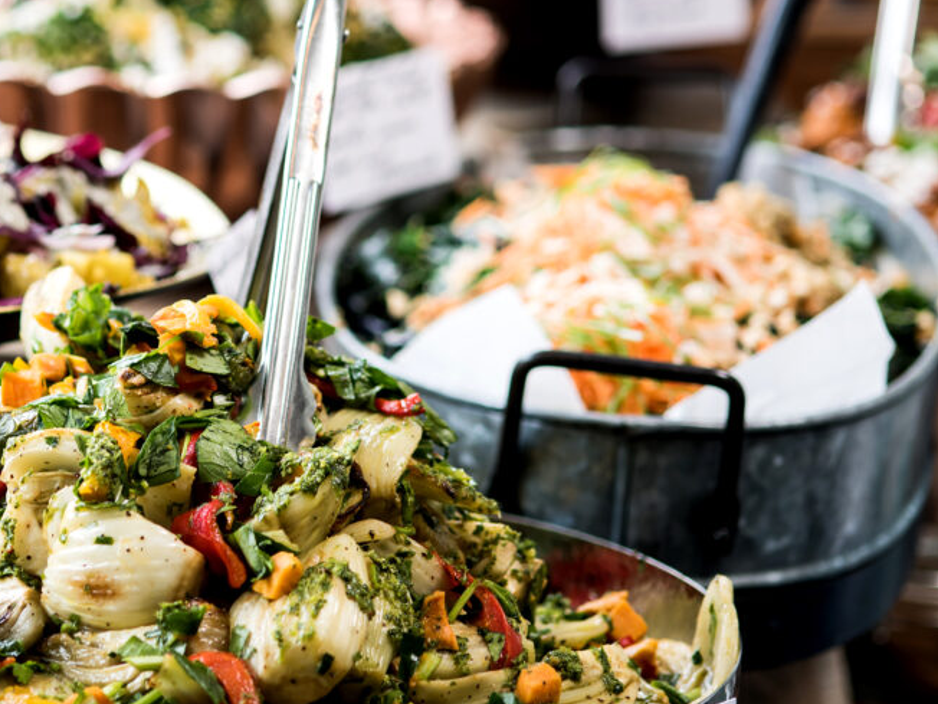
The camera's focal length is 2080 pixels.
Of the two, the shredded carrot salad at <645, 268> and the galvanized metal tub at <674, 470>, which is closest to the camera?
Closer: the galvanized metal tub
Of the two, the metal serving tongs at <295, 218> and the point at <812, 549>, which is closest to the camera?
Closer: the metal serving tongs at <295, 218>
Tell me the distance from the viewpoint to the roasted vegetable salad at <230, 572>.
Around 874 millimetres.
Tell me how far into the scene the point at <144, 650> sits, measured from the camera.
Roughly 858 millimetres from the viewpoint.
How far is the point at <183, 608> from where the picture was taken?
It's about 863 millimetres away.
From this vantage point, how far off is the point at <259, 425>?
Approximately 918 millimetres.
